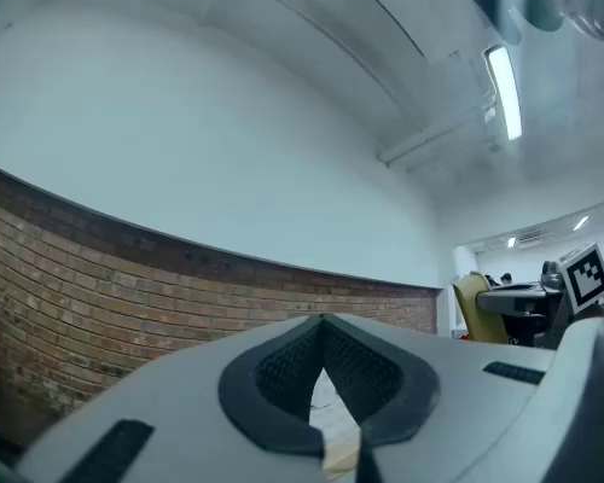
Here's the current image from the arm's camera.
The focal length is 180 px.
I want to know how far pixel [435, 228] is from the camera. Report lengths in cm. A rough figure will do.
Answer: approx. 275 cm
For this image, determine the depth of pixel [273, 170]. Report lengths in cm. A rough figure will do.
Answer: approx. 105 cm
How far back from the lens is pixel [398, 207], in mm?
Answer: approx. 1951 mm
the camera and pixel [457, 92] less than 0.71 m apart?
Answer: no
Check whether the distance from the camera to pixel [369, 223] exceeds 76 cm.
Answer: yes
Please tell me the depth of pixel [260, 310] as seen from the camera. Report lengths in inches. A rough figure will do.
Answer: approx. 39 in
